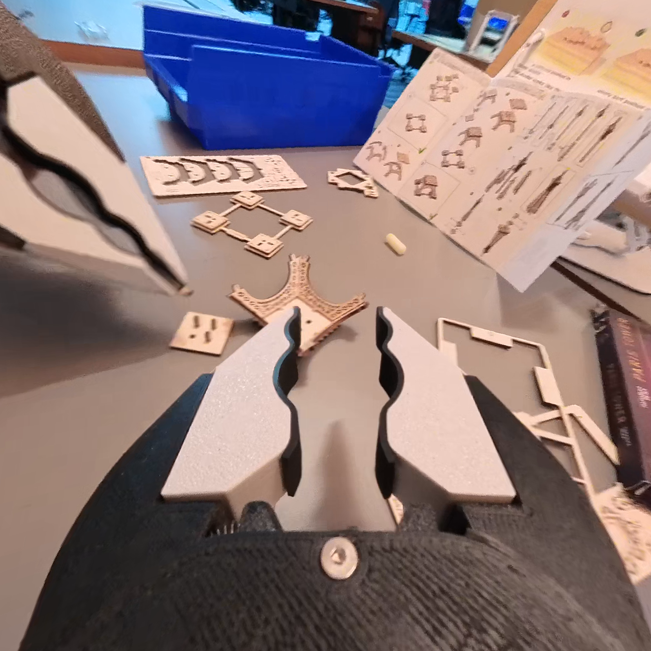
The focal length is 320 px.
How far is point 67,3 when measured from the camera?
760 mm

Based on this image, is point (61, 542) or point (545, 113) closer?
point (61, 542)

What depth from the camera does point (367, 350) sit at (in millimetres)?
231

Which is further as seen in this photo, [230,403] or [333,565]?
[230,403]

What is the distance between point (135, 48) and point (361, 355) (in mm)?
722

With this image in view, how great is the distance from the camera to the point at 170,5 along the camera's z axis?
3.336ft

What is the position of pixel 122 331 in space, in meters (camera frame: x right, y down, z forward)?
(-0.131, 0.005, 0.211)

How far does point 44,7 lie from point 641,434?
3.839ft

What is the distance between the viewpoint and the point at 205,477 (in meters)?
0.065

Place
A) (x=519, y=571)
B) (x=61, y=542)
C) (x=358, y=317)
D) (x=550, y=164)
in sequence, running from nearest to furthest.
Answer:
1. (x=519, y=571)
2. (x=61, y=542)
3. (x=358, y=317)
4. (x=550, y=164)

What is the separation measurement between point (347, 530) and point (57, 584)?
12.9cm

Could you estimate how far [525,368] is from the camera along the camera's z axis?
0.240m

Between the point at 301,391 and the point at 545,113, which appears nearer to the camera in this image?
the point at 301,391

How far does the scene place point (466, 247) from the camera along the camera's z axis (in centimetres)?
34.7

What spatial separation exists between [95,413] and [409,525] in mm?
182

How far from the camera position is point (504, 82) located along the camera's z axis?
35.4cm

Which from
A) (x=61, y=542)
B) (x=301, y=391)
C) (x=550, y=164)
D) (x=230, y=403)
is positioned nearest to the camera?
(x=230, y=403)

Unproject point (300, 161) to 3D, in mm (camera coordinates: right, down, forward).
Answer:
(-31, -221, 444)

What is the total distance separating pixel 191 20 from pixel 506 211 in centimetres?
51.3

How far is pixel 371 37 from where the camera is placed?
3.167 m

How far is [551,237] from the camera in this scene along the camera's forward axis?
0.880ft

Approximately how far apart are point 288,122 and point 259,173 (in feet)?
0.332

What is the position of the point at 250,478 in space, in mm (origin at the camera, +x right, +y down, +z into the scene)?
(-15, 32, 64)
